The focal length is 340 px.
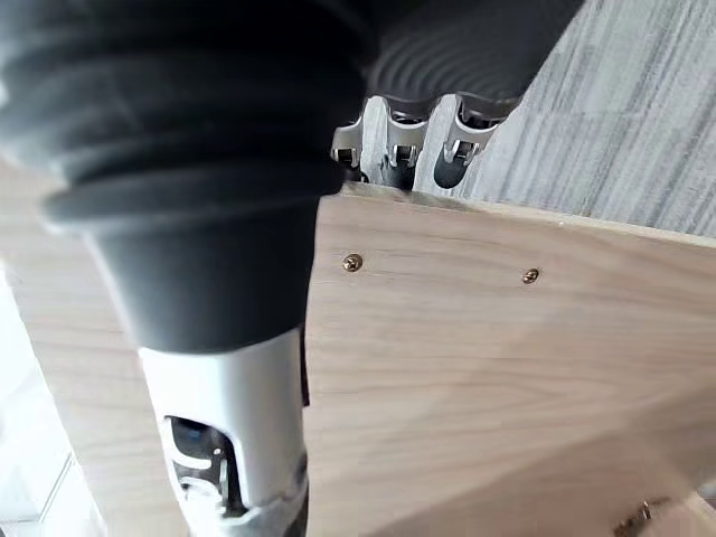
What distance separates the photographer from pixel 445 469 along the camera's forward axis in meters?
0.306

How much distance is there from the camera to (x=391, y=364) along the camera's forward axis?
22.7 cm

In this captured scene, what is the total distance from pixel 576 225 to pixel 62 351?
1.016ft

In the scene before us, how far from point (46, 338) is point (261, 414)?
19.4 centimetres

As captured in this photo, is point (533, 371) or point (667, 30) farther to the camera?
point (667, 30)

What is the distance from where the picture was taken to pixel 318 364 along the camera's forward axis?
21.6 cm

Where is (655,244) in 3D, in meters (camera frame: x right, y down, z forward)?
(0.192, -0.023, 0.209)

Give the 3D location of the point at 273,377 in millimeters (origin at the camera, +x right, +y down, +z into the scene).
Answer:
(-17, 22, 78)

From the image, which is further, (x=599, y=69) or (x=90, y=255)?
(x=599, y=69)

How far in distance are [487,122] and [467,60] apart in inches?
2.81

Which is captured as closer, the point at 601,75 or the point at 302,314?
the point at 302,314

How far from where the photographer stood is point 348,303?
7.78 inches

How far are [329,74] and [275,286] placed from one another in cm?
4.2

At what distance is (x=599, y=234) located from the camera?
19.8 centimetres

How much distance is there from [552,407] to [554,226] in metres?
0.175

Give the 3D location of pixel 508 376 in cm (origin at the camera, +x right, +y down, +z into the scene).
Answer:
(12.0, 7.2, 25.3)

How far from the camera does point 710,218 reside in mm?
610

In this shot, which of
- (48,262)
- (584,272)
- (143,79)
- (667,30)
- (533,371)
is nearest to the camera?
(143,79)

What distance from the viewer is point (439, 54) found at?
0.249ft

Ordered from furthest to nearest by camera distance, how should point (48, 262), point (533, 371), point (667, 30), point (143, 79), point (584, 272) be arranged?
point (667, 30)
point (533, 371)
point (584, 272)
point (48, 262)
point (143, 79)

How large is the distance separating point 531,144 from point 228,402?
0.936 metres

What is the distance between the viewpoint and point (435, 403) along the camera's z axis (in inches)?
10.06

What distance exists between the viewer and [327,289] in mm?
191
